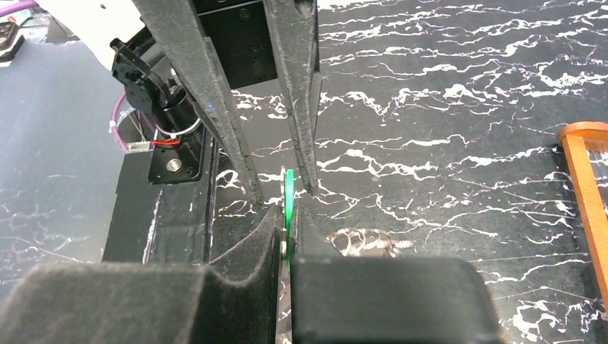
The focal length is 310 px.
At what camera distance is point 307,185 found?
0.458 feet

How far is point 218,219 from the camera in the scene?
0.377 meters

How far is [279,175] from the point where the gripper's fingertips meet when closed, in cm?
25.7

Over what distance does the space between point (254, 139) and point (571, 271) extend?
0.398 m

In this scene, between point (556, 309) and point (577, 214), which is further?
point (577, 214)

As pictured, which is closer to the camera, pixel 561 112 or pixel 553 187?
pixel 553 187

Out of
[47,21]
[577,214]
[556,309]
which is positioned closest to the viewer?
[556,309]

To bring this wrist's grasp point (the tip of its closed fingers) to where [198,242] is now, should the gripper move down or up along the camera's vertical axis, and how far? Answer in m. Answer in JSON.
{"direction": "down", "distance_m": 0.062}

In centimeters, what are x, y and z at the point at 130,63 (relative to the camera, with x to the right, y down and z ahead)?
(-18.2, -11.7, 32.1)

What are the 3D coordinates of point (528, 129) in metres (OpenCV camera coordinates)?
(0.305, -0.062, 0.419)

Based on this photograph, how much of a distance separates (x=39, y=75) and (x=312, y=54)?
0.643m

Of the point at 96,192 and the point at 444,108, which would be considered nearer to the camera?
the point at 96,192

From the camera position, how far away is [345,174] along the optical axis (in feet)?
1.309

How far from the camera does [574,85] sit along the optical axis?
455 mm

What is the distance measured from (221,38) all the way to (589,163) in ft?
1.419

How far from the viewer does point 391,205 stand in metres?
0.373

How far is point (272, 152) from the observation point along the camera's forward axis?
424 millimetres

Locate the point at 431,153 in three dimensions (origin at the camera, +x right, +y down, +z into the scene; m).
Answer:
(0.166, -0.028, 0.407)

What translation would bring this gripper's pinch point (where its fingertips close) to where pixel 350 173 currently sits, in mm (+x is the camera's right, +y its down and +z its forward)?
(67, -20, 250)

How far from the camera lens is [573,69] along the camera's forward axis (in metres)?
0.472

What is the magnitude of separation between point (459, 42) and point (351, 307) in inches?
23.60

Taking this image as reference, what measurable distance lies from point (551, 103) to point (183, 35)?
1.694ft

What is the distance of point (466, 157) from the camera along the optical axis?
1.318 ft

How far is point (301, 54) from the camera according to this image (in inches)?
4.83

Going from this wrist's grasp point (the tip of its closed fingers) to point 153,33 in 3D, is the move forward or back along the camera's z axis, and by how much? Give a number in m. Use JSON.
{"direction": "back", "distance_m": 0.035}

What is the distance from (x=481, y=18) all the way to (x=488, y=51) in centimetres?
9.0

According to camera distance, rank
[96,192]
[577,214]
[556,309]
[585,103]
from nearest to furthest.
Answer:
1. [556,309]
2. [577,214]
3. [96,192]
4. [585,103]
